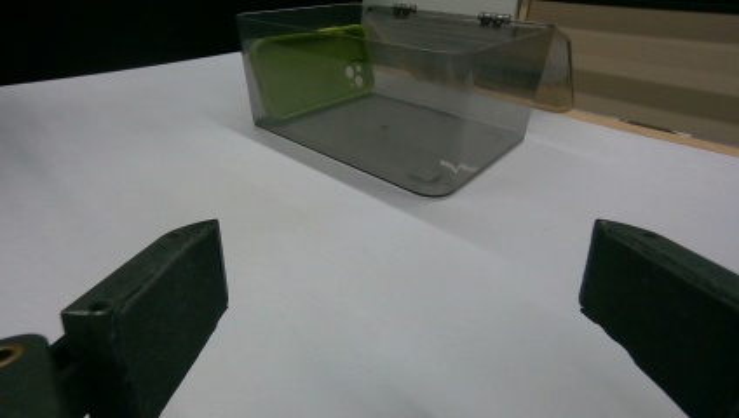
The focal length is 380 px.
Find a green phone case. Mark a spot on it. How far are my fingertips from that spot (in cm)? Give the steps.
Where the fingertips would meet: pixel (398, 230), depth ≈ 11.2 cm
Green phone case: pixel (311, 67), depth ≈ 28.3 cm
Ahead = object depth - fingertip depth = 28.3 - 11.2 = 17.1 cm
Right of the fingertips ≈ -5.2 cm
Down from the fingertips ≈ -11.3 cm
Distance = sqrt(ahead^2 + right^2 + down^2) = sqrt(17.1^2 + (-5.2)^2 + (-11.3)^2) = 21.1 cm
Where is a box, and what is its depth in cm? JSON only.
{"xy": [403, 87], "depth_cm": 23.8}
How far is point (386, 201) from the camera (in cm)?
26.3
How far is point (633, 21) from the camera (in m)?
1.14
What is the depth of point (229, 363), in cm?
15.6
